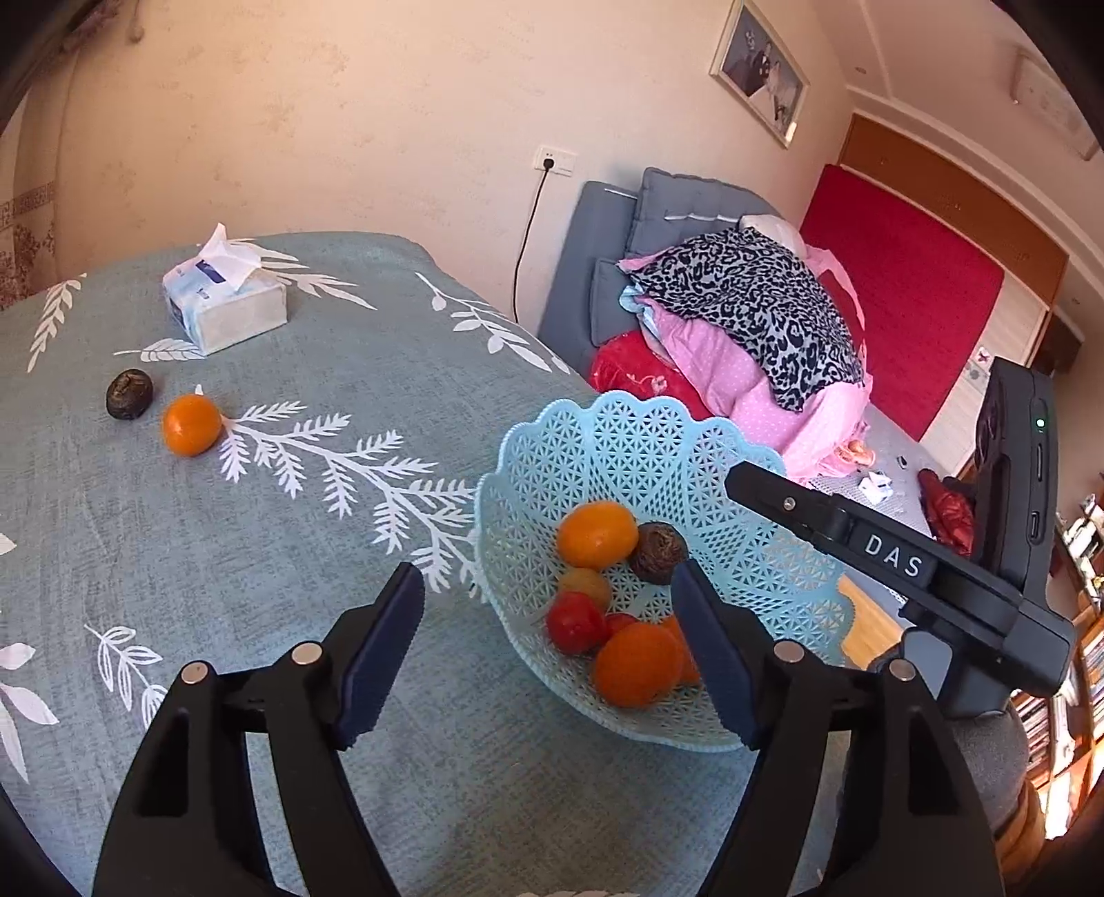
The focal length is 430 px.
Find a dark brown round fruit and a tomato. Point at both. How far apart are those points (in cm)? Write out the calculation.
Dark brown round fruit: at (661, 549), depth ~ 22.6 cm
Tomato: at (577, 624), depth ~ 17.5 cm
Difference across the image ~ 5.5 cm
Depth difference = 22.6 - 17.5 = 5.1 cm
Distance = sqrt(difference across the image**2 + depth difference**2) = sqrt(5.5**2 + 5.1**2) = 7.5 cm
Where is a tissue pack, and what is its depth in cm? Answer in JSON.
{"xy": [220, 294], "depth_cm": 25.0}
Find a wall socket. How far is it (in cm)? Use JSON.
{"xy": [565, 160], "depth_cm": 124.8}
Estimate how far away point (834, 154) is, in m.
2.369
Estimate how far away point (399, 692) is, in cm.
15.7
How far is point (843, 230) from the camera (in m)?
2.449
